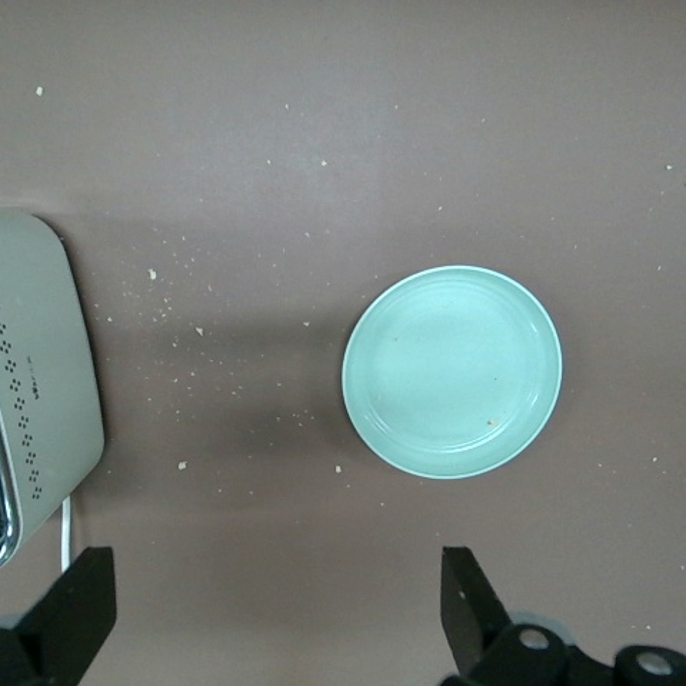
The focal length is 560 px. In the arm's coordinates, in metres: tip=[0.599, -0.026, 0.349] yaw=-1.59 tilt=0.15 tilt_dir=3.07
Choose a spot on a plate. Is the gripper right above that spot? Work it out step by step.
Plate: at (450, 368)
Going straight down, the gripper lands at: (306, 325)
Gap right in the image ≈ 0.133 m
Gap up in the image ≈ -0.041 m
Image right, in the arm's axes = (cos(yaw), sin(yaw)) = (cos(-1.59), sin(-1.59)) = (-0.019, -1.000)
Image up, in the arm's axes = (-sin(yaw), cos(yaw)) = (1.000, -0.019)
Move = gap right × image right + gap up × image up = 0.133 × (-0.019, -1.000) + (-0.041) × (1.000, -0.019) = (-0.044, -0.132) m
Target = tip + move = (0.599, -0.026) + (-0.044, -0.132) = (0.555, -0.158) m
Length of the move = √((-0.044)² + (-0.132)²) = 0.139 m
Lined up (within 0.02 m)? 0.139 ≥ 0.02, so no
